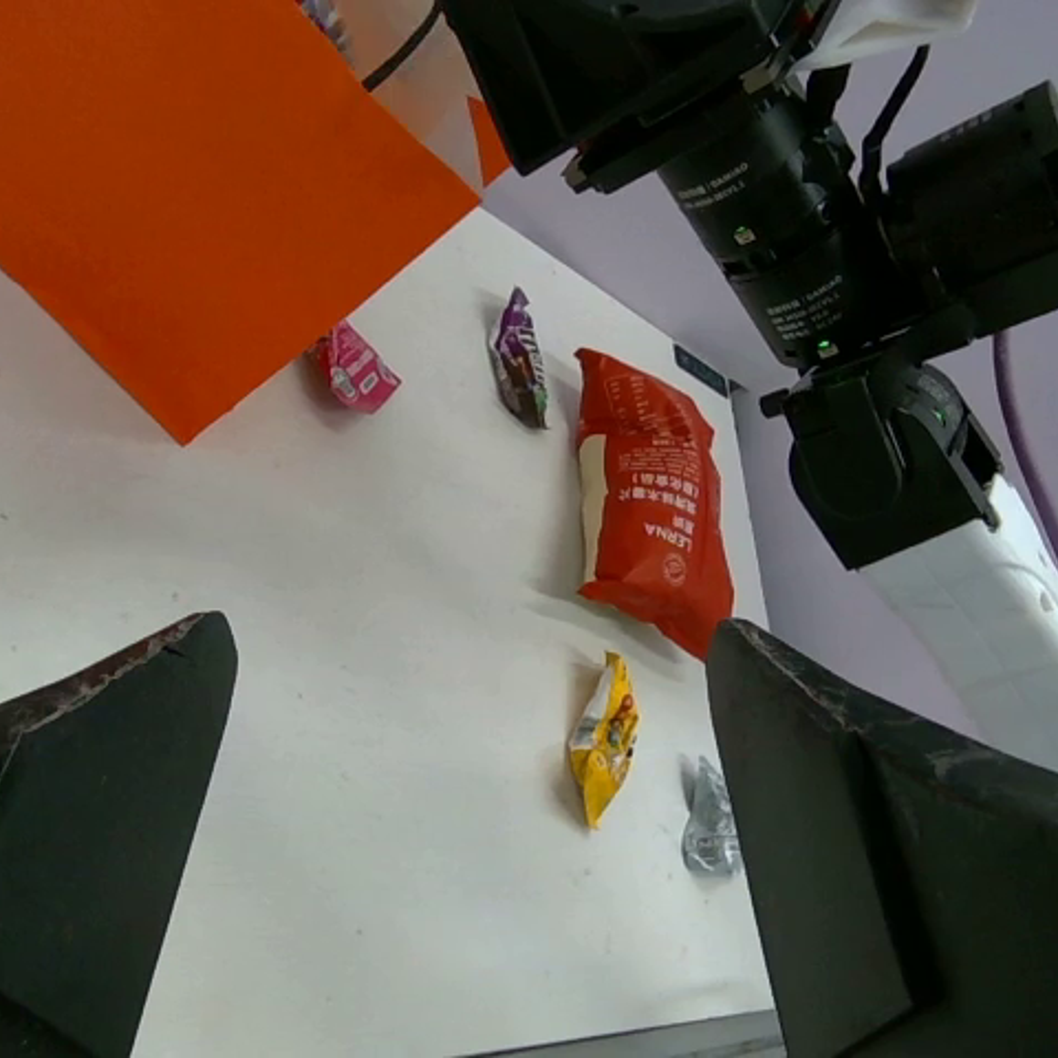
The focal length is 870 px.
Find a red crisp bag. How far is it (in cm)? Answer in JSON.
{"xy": [657, 563], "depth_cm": 68.7}
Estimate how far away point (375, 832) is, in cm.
52.7
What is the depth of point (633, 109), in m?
0.279
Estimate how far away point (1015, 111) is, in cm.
27.4
